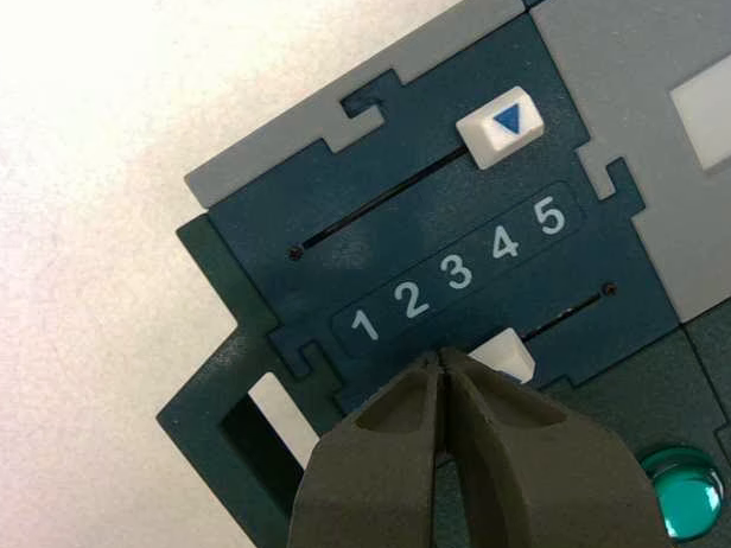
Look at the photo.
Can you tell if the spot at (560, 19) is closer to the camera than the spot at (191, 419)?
yes
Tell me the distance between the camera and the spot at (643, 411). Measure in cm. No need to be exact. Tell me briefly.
Approximately 15 cm.
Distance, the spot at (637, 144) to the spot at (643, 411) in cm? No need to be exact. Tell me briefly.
Around 8 cm.
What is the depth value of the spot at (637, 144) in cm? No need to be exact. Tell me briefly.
Approximately 14 cm.
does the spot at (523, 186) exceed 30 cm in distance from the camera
no
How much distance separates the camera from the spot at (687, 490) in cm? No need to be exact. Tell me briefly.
Somewhere near 15 cm.
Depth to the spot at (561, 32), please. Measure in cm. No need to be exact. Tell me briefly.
I'd say 13 cm.
